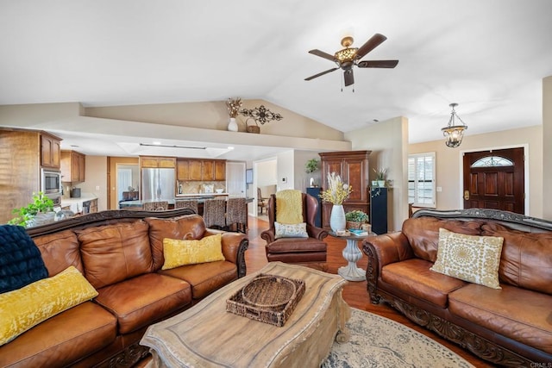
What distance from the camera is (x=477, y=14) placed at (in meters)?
2.38

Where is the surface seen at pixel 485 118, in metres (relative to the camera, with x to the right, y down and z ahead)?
(4.38, -1.37, 4.80)

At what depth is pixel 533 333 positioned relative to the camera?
4.60 ft

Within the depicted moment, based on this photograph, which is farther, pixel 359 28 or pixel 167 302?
pixel 359 28

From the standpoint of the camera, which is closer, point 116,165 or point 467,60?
point 467,60

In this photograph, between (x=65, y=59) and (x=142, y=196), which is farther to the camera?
(x=142, y=196)

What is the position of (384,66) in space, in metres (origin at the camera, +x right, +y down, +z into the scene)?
(1.23, -1.33, 2.60)

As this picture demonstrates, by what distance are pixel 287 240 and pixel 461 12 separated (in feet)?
10.7

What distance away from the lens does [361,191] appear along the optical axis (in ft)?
17.8

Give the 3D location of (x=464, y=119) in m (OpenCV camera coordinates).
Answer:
(4.06, -1.39, 4.94)

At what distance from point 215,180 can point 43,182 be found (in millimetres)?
4610

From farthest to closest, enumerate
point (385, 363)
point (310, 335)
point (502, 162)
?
1. point (502, 162)
2. point (385, 363)
3. point (310, 335)

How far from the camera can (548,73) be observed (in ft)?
10.2

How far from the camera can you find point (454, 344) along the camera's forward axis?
1.86m

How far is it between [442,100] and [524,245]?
10.4 feet

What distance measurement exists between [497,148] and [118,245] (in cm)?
763

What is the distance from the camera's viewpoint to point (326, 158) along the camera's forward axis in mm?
5727

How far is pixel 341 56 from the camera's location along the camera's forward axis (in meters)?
2.49

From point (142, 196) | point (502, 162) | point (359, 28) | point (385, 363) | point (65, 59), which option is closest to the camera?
point (385, 363)

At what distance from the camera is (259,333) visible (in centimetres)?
123

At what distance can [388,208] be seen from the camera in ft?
17.3

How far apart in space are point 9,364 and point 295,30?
3.51m

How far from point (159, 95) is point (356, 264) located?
13.9ft
